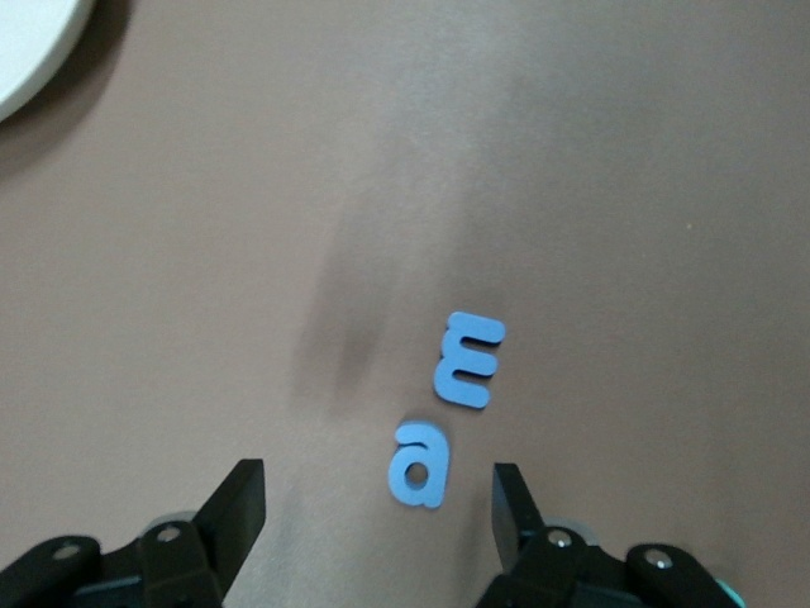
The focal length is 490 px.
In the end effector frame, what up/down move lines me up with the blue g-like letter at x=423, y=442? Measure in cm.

up by 0.5

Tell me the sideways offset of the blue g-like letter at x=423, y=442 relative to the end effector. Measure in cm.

right by 1.6

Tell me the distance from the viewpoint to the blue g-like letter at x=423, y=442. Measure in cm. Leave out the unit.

20.1

